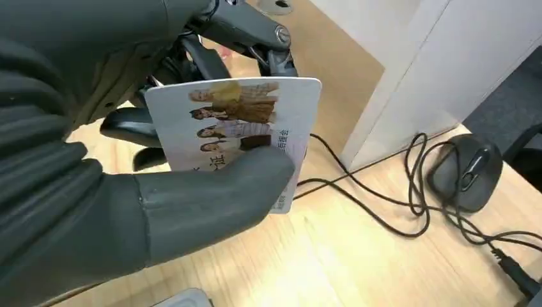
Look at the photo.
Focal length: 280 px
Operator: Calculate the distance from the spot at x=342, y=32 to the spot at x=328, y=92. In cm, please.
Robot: 14.0 cm
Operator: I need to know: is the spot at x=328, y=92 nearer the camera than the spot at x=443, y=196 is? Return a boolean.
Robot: false
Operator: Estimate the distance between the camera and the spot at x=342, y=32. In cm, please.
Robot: 39.9 cm
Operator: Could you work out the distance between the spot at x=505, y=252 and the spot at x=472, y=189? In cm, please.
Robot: 5.5 cm
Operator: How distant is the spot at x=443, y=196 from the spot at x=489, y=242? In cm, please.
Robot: 4.8 cm
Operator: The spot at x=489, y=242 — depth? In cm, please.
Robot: 22.6 cm
